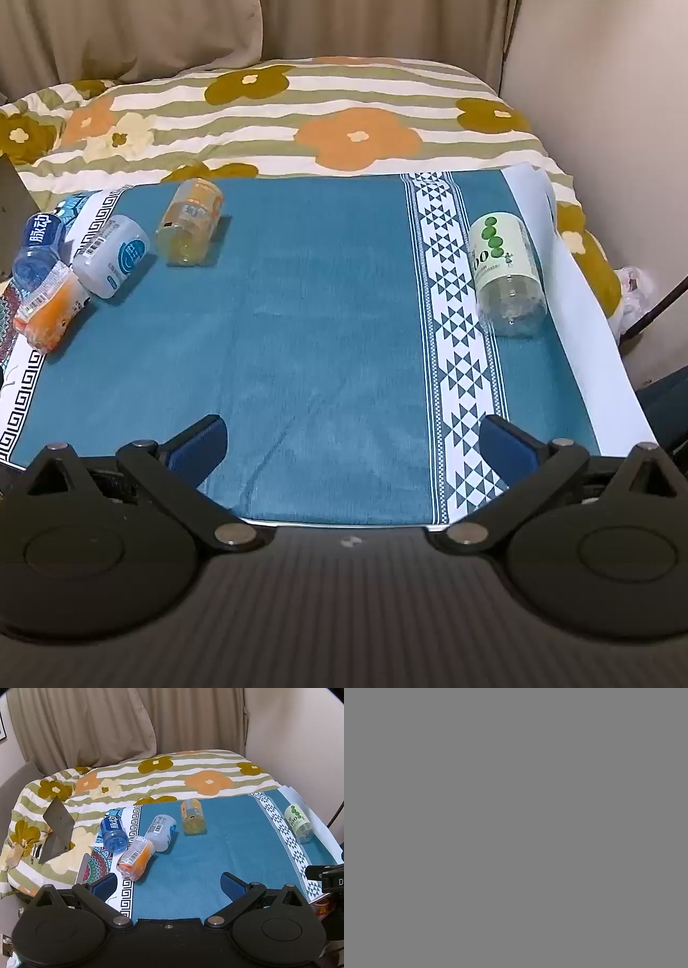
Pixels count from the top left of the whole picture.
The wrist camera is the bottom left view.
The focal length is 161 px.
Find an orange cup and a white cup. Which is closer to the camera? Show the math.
Orange cup: pixel (136, 861), depth ≈ 31.8 cm
White cup: pixel (162, 831), depth ≈ 36.1 cm
Comparison: 31.8 < 36.1
Closer to the camera: orange cup
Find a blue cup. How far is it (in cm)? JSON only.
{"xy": [114, 831], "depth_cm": 37.4}
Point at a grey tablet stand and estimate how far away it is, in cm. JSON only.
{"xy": [57, 830], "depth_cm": 61.8}
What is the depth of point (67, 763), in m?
1.257
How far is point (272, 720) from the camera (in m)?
0.754
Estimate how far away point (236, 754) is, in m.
1.219
